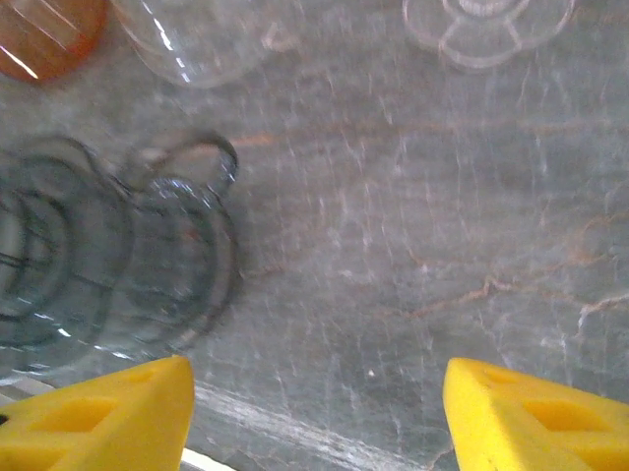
- closest between pixel column 587, row 431 and pixel column 67, row 187: Pixel column 587, row 431.
- pixel column 607, row 247-pixel column 162, row 383 closer to camera: Pixel column 162, row 383.
- distance between pixel column 95, row 68 and pixel column 124, row 95: 3.6 centimetres.
- which farther pixel column 313, row 81 vs pixel column 95, row 68: Pixel column 95, row 68.
- direct distance pixel column 587, row 431–pixel column 313, row 81: 22.8 centimetres.
- pixel column 124, row 95 camera depth: 27.2 centimetres.
